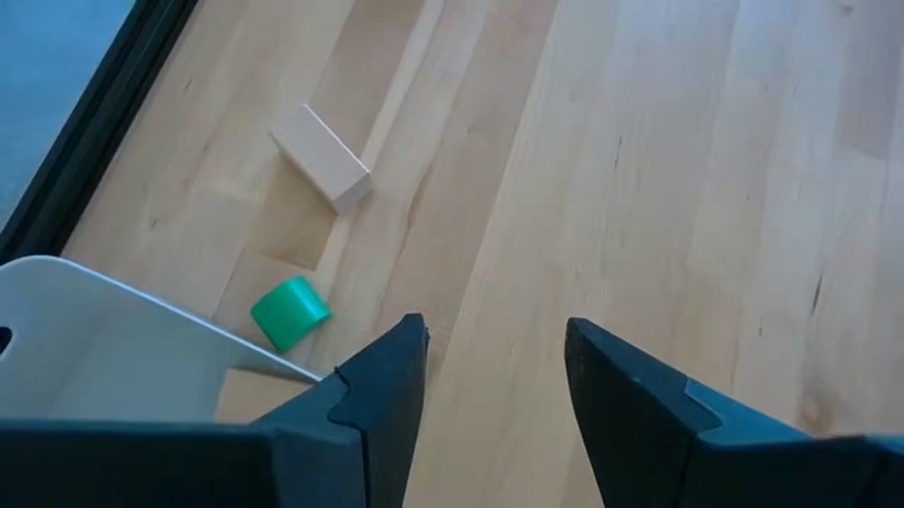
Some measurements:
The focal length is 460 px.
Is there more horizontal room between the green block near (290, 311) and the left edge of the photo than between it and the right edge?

No

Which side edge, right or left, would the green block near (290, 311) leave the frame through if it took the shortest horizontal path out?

Left

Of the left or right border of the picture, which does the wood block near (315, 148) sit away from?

Right

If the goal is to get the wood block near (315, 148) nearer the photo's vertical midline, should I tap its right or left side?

Left

